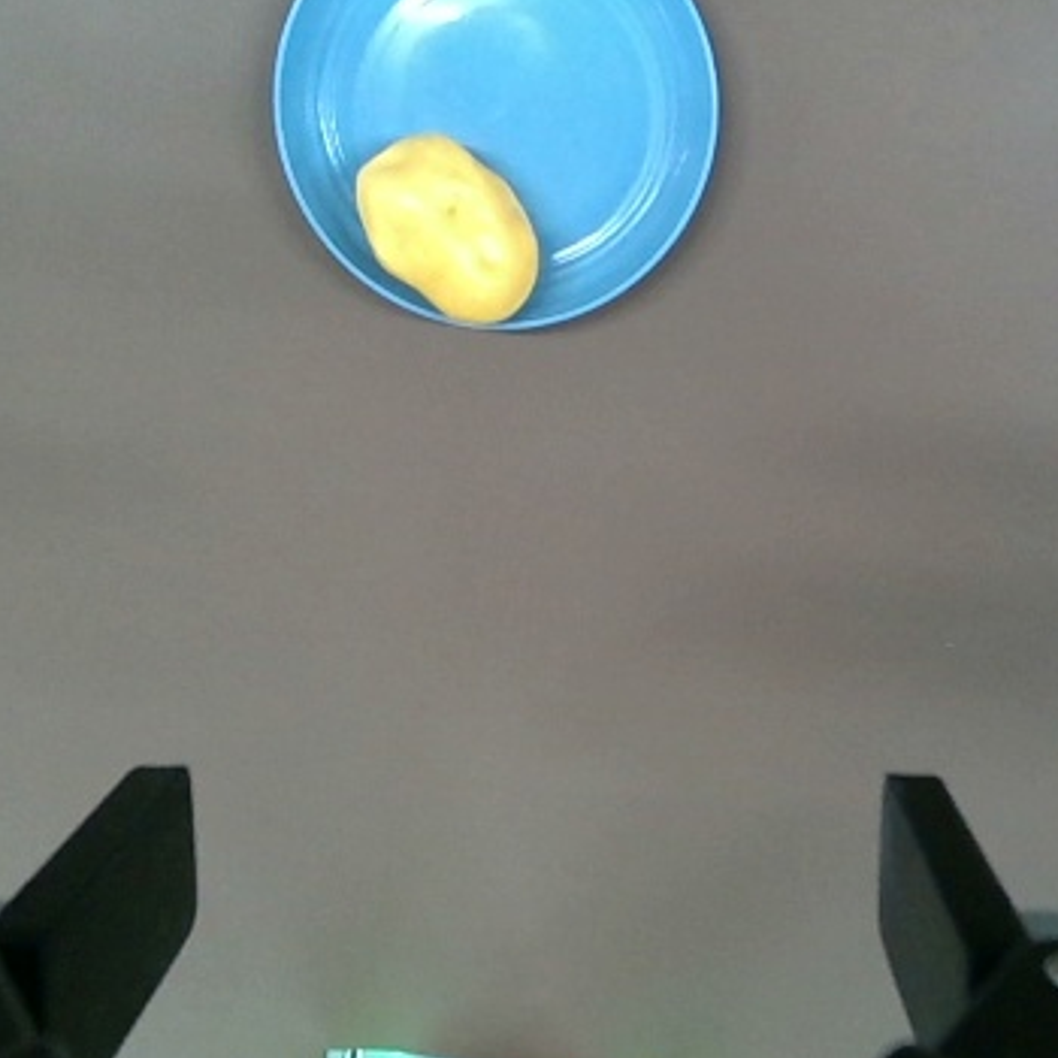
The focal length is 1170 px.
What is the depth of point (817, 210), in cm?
55.8
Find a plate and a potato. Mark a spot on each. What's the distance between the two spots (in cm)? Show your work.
Plate: pixel (584, 4), depth ~ 53.0 cm
Potato: pixel (445, 228), depth ~ 50.6 cm
Difference across the image ~ 12.0 cm
Depth difference = 53.0 - 50.6 = 2.4 cm
Distance = sqrt(difference across the image**2 + depth difference**2) = sqrt(12.0**2 + 2.4**2) = 12.2 cm
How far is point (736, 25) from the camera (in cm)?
53.9
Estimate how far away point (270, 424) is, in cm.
57.8
